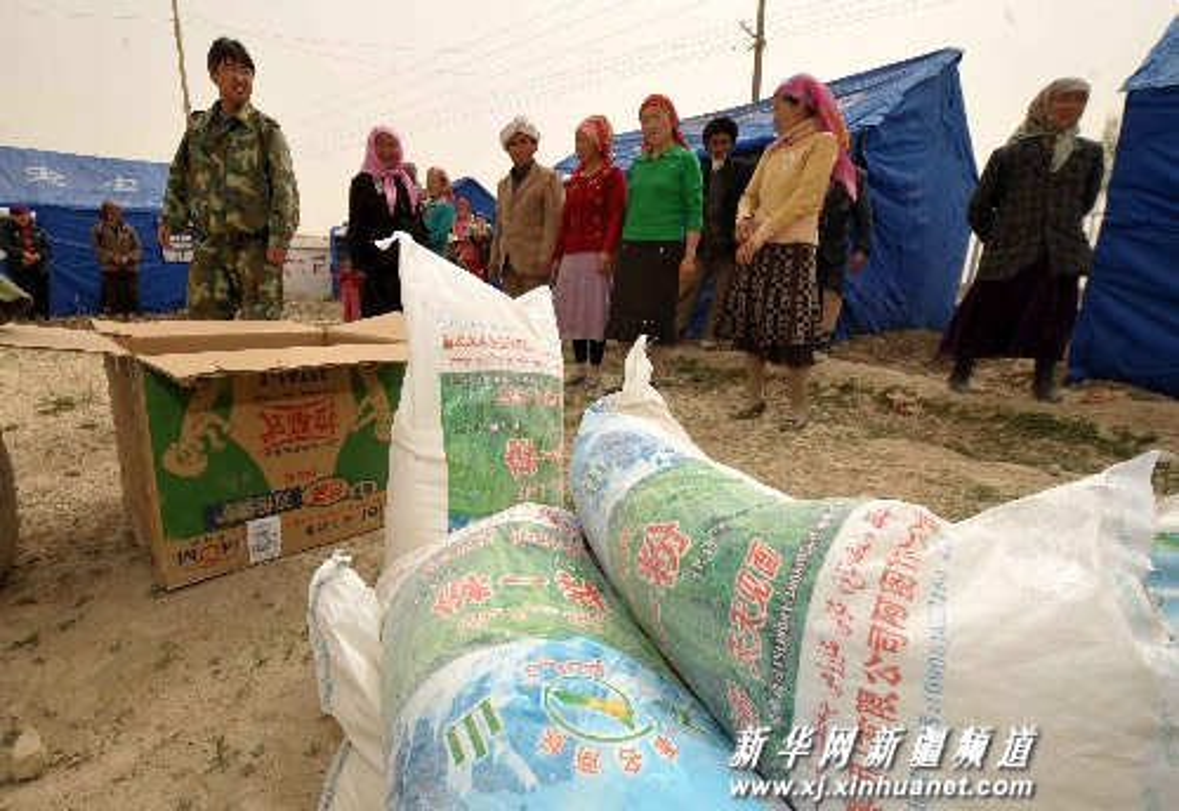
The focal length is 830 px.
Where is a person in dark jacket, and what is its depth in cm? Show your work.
Pixel: (1031, 241)
Opposite edges: (967, 390), (1066, 78)
Size in the image = √((1066 − 967)² + (390 − 78)²) = 327 px
True size ≈ 153.7 cm
Distance from the camera = focal length × true size ÷ size in the image = 830 × 153.7 ÷ 327 = 390.1 cm
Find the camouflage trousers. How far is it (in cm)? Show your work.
Pixel: (234, 281)
Opposite edges: (189, 267), (281, 298)
Size in the image = √((281 − 189)² + (298 − 267)²) = 97 px
True size ≈ 36.8 cm
Distance from the camera = focal length × true size ÷ size in the image = 830 × 36.8 ÷ 97 = 314.9 cm
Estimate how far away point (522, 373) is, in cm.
183.6
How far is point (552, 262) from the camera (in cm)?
413.1
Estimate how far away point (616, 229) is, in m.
3.832
